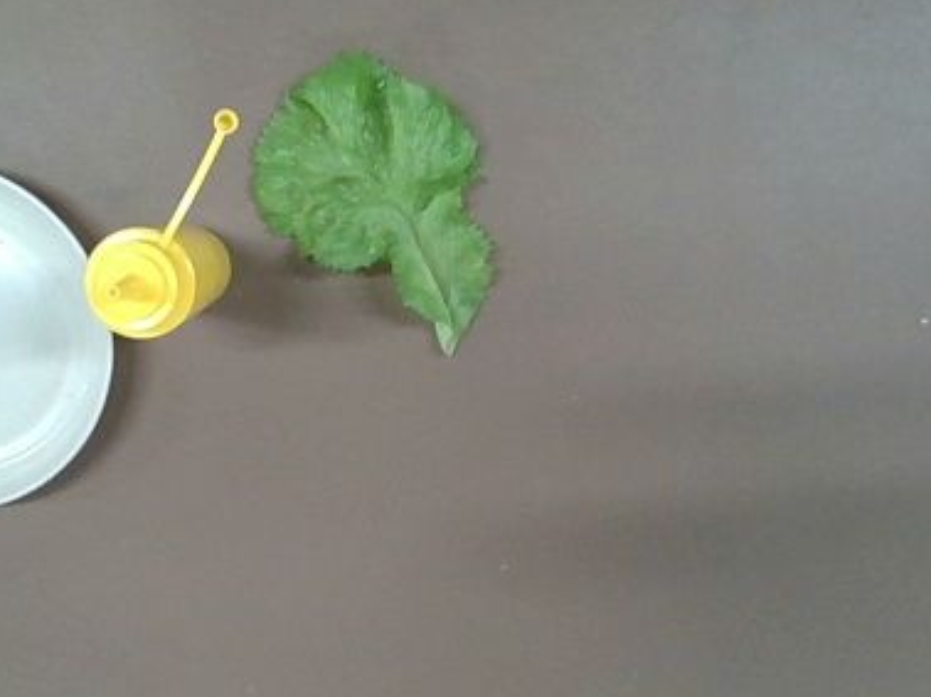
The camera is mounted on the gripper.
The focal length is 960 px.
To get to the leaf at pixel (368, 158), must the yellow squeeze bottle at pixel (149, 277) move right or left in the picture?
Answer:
Right.
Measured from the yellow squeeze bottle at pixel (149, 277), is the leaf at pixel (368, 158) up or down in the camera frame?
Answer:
Up.
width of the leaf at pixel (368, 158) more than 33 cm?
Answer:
Nope.
